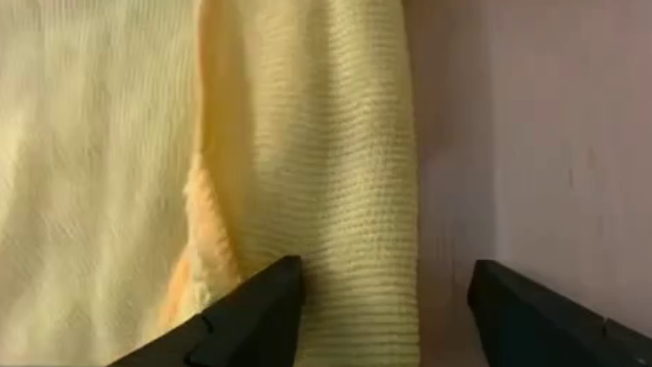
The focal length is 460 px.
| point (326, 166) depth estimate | 11.1 centimeters |
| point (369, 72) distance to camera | 10.9 centimeters |
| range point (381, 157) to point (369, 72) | 2.1 centimeters |
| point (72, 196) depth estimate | 12.4 centimeters |
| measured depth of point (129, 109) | 12.7 centimeters |
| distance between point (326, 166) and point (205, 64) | 4.3 centimeters |
